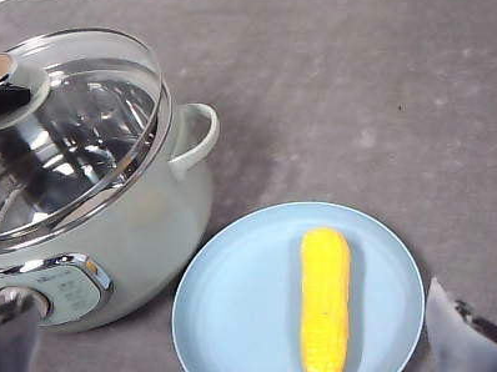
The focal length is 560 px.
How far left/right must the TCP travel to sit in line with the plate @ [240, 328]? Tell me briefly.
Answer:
3 mm to the right or so.
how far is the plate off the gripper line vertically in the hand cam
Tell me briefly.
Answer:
190 mm down in the tool frame.
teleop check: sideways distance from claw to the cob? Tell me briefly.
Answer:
67 mm to the right.
